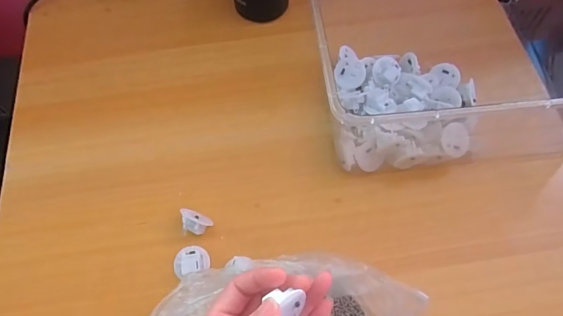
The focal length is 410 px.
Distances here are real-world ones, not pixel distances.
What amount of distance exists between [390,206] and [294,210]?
0.10 metres

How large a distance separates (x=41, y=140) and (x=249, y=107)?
23.0 centimetres

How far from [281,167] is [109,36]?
0.30 m

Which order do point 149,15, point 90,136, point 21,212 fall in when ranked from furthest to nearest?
point 149,15 > point 90,136 > point 21,212

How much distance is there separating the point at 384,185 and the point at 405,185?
23 millimetres

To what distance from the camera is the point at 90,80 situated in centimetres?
49.4

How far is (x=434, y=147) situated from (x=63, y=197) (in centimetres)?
37.8

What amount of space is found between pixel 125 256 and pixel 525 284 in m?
0.37

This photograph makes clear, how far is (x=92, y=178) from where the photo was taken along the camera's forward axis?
0.43 meters

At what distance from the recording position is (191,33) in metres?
0.53

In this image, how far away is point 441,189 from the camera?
1.382ft

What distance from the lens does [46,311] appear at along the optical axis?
366mm

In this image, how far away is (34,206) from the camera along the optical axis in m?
0.41

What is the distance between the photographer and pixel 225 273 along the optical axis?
33.4 cm

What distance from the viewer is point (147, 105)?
1.556 feet

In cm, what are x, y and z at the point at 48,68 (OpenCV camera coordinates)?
(-28.5, -11.0, 50.3)

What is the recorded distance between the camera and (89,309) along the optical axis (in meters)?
0.37

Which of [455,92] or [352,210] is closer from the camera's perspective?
[352,210]

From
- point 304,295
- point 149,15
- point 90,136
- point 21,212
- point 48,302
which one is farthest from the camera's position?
point 149,15

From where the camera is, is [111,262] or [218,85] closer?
[111,262]

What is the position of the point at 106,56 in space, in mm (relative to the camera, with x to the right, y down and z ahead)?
(-220, -128, 516)

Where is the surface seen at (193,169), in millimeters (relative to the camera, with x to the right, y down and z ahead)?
(-93, 12, 432)
